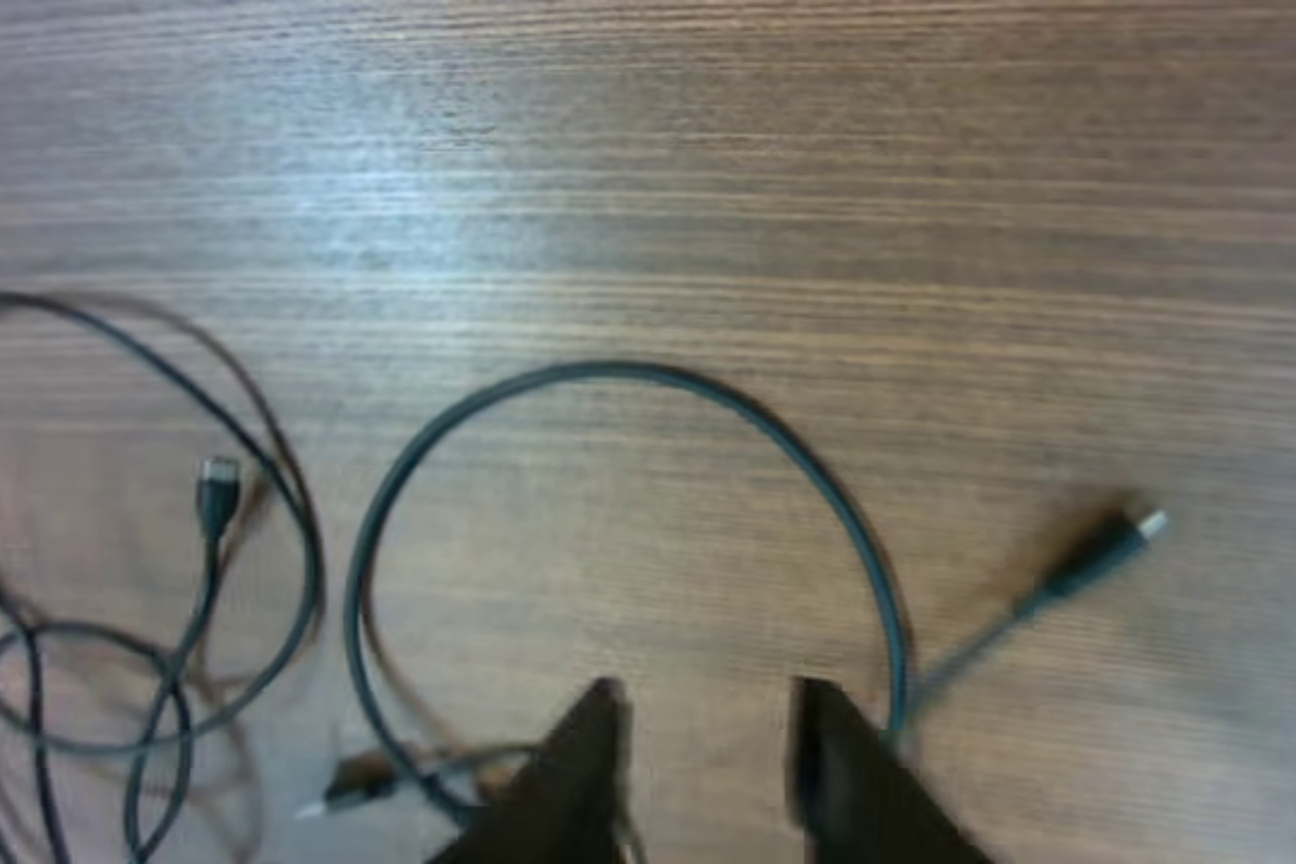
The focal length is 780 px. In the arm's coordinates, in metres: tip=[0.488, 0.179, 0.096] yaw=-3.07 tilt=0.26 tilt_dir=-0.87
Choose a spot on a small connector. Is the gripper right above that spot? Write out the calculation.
Small connector: at (217, 500)
Going straight down, the gripper lands at: (786, 479)
Error right in the picture ≈ -0.159 m
Error up in the picture ≈ -0.013 m
Picture right, in the arm's axes = (cos(yaw), sin(yaw)) = (cos(-3.07), sin(-3.07)) = (-0.997, -0.072)
Picture up, in the arm's axes = (-sin(yaw), cos(yaw)) = (0.072, -0.997)
Move = error right × picture right + error up × picture up = -0.159 × (-0.997, -0.072) + (-0.013) × (0.072, -0.997) = (0.158, 0.024) m
Target = tip + move = (0.488, 0.179) + (0.158, 0.024) = (0.646, 0.203) m
Length of the move = √(0.158² + 0.024²) = 0.160 m
Lined up (within 0.02 m)? 0.160 ≥ 0.02, so no
